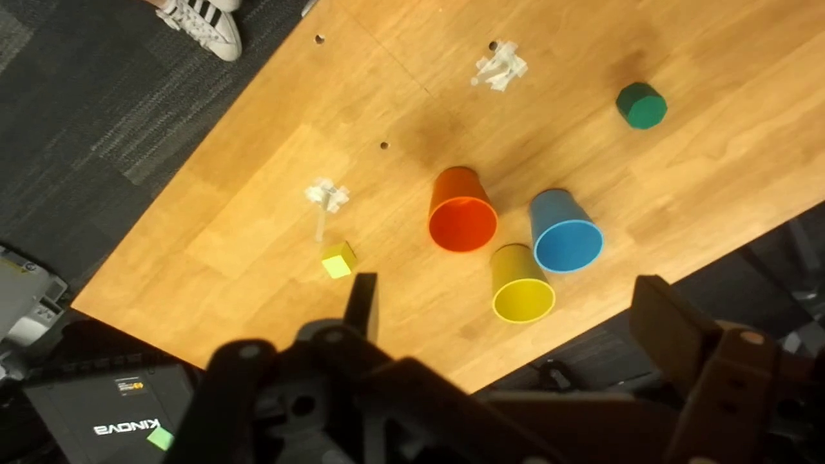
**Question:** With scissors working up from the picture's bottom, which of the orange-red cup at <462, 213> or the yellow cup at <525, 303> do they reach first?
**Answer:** The yellow cup

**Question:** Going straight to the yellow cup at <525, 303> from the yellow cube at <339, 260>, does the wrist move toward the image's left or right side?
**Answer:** Right

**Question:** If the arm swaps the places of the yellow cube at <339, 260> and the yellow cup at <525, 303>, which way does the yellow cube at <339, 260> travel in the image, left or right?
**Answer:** Right

